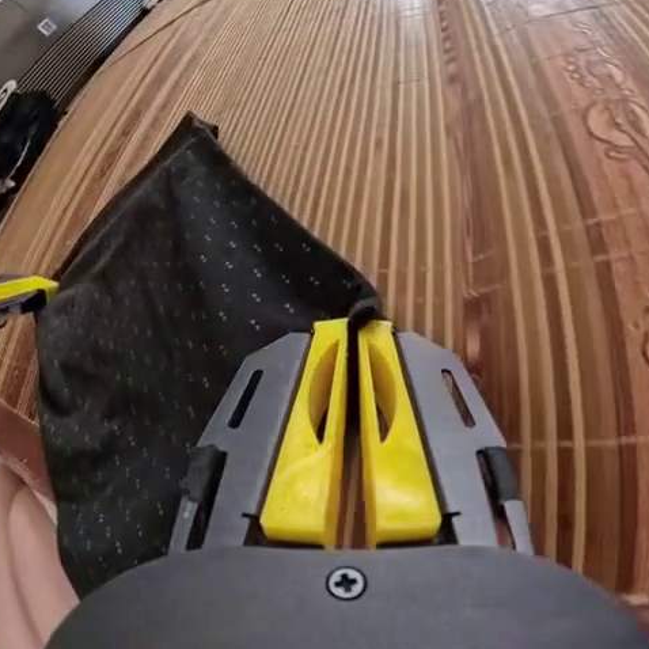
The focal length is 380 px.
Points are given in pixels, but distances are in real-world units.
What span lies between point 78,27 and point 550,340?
2.27 m

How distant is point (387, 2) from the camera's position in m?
0.38

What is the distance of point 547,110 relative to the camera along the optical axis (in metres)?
0.20

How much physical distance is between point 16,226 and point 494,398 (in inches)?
42.43

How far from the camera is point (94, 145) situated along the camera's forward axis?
678mm

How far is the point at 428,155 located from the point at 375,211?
0.06 metres

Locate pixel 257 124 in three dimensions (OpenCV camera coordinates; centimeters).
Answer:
(-7.8, -21.9, 38.6)

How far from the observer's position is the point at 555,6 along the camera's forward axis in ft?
0.73

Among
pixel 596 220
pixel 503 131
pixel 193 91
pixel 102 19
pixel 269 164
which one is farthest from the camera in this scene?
pixel 102 19

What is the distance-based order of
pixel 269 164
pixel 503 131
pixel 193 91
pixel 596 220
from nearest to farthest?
pixel 596 220
pixel 503 131
pixel 269 164
pixel 193 91

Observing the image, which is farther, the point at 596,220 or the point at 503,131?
the point at 503,131

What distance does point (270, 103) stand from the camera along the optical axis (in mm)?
391

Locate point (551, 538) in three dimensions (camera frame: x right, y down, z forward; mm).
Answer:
(95, 95, 135)

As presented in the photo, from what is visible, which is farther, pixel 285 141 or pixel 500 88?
pixel 285 141

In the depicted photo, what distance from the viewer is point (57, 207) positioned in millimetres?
633

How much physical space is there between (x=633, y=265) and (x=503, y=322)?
7.2cm

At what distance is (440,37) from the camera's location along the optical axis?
11.68 inches

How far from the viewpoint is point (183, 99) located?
20.85 inches

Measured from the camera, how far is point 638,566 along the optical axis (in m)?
0.11

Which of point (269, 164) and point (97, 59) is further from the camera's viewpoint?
point (97, 59)

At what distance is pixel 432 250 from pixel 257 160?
0.21 meters

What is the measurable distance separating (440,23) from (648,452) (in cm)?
40.9

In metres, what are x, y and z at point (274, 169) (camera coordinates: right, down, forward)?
(-0.047, -0.142, 0.334)
